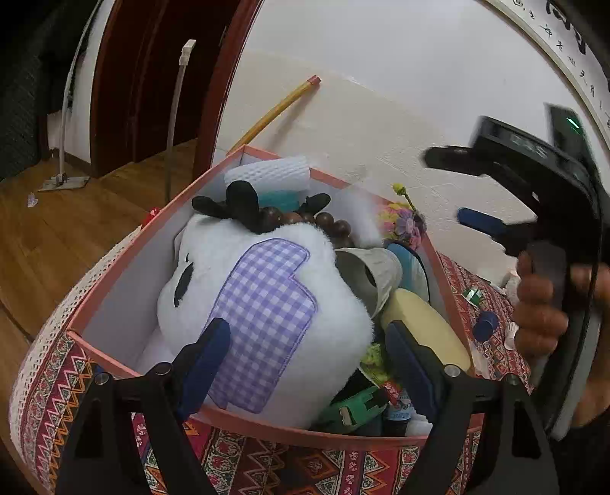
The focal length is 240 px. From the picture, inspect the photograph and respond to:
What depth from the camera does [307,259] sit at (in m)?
0.15

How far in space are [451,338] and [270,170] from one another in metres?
0.28

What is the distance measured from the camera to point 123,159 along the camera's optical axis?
1032 mm

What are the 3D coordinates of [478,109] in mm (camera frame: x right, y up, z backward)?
(487, 416, -422)

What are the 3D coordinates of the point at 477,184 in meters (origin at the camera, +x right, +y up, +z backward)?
(0.527, 0.221, -0.548)

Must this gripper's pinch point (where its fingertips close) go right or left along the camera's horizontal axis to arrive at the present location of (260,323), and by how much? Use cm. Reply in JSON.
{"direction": "left", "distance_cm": 2.4}

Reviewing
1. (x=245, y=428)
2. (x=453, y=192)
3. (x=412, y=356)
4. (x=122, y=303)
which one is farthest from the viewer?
(x=453, y=192)

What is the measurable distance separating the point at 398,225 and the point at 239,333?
0.845ft

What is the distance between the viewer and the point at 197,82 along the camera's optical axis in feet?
3.94

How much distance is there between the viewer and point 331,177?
1.120 feet

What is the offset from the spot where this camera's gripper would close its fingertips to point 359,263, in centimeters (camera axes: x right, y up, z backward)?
(3.7, 3.0, -2.7)

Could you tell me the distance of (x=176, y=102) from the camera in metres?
0.44

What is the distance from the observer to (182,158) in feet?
4.37

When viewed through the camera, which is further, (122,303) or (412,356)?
(122,303)

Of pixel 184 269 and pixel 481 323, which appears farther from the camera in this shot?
pixel 481 323

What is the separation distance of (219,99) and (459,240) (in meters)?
0.90

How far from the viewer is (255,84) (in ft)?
1.78

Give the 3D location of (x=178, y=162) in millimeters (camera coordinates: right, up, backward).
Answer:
(-819, 623, -1289)

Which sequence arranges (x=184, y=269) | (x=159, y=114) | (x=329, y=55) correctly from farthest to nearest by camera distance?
(x=159, y=114)
(x=329, y=55)
(x=184, y=269)

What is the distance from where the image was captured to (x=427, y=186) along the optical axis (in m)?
0.60

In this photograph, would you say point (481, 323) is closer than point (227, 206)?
No

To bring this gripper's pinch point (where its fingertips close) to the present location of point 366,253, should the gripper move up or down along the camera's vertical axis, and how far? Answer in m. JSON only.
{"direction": "up", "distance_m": 0.037}

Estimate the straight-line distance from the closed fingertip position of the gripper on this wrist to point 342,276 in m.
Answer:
0.05

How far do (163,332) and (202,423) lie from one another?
98mm

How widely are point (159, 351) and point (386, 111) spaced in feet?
2.27

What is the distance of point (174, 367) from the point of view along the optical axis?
0.225ft

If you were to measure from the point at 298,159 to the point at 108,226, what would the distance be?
3.170 feet
